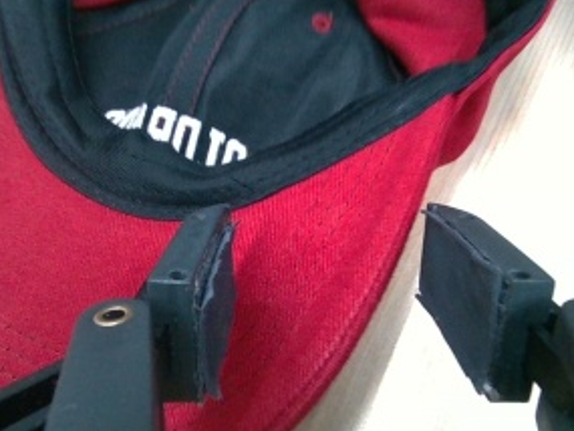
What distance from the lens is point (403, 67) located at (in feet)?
0.537

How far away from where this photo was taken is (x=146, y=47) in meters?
0.188

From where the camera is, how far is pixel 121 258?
126 mm

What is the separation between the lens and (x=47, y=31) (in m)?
0.159

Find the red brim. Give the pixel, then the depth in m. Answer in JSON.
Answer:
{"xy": [7, 234], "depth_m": 0.135}

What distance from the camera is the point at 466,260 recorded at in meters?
0.080

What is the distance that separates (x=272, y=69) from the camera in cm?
16.0

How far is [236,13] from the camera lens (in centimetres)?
16.3

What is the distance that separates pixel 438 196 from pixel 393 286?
0.130ft

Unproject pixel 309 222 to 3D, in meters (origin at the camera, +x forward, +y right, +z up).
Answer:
(0.121, 0.006, -0.002)

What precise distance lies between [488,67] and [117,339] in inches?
5.04

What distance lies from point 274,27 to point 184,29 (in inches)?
1.37

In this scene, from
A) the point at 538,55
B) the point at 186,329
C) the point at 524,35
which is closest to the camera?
the point at 186,329

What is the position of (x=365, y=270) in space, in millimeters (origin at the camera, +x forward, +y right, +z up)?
(110, 20, -14)

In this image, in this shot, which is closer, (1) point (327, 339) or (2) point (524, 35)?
(1) point (327, 339)

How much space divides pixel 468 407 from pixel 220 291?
8.3cm

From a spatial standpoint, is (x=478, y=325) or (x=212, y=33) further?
(x=212, y=33)

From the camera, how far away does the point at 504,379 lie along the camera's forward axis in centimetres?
7.4
